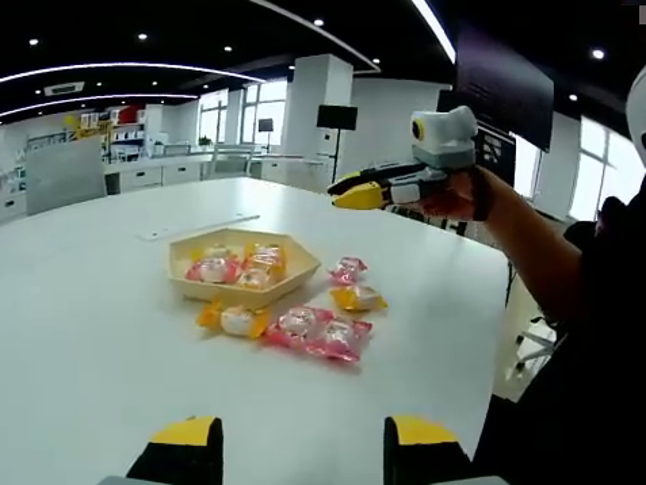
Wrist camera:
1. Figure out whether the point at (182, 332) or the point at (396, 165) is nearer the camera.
the point at (182, 332)
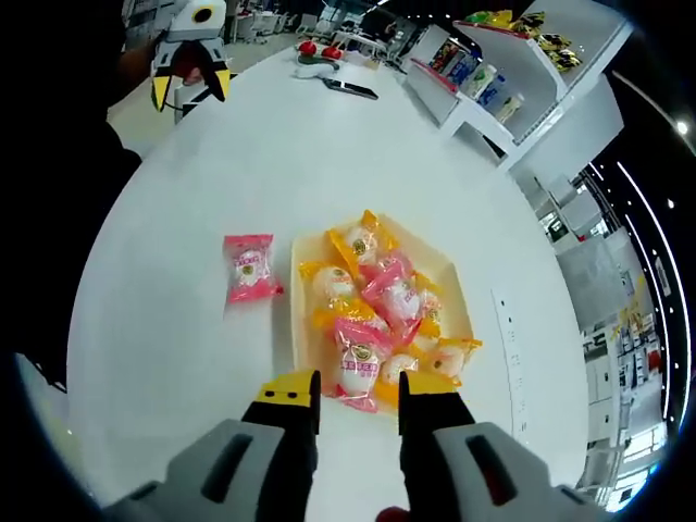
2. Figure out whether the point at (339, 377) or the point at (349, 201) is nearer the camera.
the point at (339, 377)
